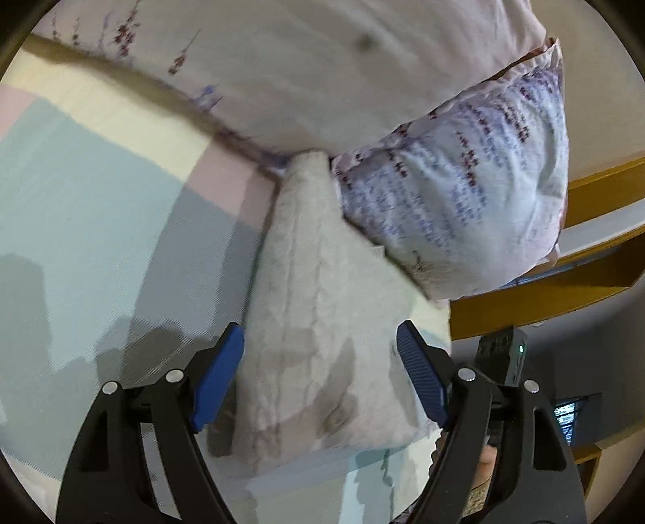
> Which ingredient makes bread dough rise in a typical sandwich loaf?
Yeast
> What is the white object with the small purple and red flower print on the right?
A pillow
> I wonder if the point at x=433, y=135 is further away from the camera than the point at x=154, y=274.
Yes.
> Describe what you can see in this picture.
Your gripper, with its two blue-padded fingers, is over a bed with pastel checked bedding, a plain off-white cushion and floral pillows.
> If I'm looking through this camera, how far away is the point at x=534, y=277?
About 1573 mm.
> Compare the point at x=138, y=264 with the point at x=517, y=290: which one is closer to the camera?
the point at x=138, y=264
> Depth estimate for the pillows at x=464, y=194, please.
Roughly 258 mm from the viewpoint.
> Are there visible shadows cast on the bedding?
Yes, several soft shadows
